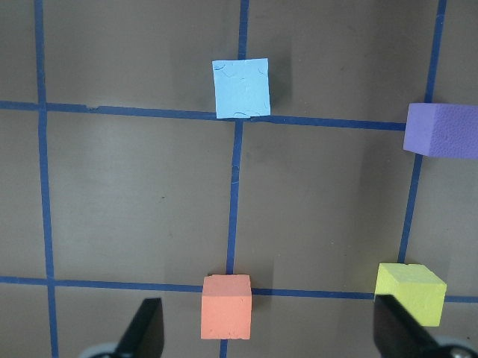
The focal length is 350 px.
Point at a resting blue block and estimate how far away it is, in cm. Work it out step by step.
Location: (241, 81)
Edges: (240, 61), (242, 117)
Apparent size = sqrt((242 - 240)**2 + (117 - 61)**2) = 56 px
True size ~ 6.0 cm
Depth = focal length * true size / apparent size = 350 * 6.0 / 56 = 37.5 cm
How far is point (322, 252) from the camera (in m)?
0.48
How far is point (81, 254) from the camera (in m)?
0.47
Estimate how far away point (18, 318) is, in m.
0.49
